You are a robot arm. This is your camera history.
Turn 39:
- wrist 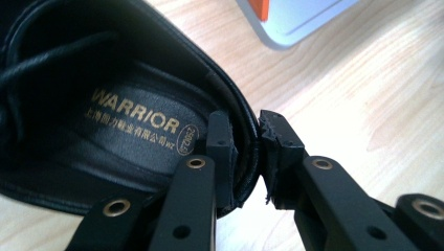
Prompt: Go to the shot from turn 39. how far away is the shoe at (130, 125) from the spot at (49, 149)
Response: My estimate is 0.047 meters.

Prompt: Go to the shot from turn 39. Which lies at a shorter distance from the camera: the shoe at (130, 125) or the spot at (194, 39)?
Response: The shoe at (130, 125) sits closer.

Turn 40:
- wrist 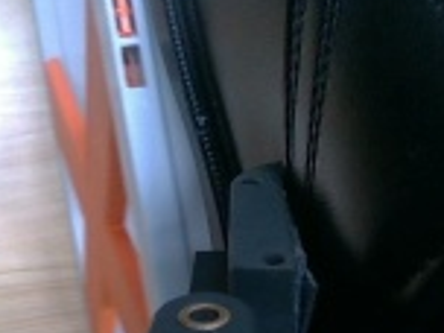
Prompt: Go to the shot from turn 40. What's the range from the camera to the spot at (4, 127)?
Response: The depth is 0.303 meters.

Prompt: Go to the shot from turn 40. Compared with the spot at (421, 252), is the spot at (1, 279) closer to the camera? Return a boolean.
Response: False

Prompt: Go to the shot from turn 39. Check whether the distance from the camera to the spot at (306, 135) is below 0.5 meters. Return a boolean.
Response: True

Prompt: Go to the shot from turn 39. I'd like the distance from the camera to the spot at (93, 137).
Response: 0.150 meters.

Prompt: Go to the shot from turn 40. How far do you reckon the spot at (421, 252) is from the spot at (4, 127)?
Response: 0.260 meters or so.

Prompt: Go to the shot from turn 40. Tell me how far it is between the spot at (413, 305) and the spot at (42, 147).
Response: Approximately 0.257 meters.

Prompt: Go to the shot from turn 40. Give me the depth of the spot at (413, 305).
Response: It's 0.076 meters away.

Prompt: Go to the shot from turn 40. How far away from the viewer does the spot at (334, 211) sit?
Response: Roughly 0.092 meters from the viewpoint.

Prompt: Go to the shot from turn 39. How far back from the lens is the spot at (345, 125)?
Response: Approximately 0.228 meters.

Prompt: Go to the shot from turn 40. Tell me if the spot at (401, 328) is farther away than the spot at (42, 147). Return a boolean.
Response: False

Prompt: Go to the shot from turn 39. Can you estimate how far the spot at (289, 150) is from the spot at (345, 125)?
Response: I get 0.181 meters.

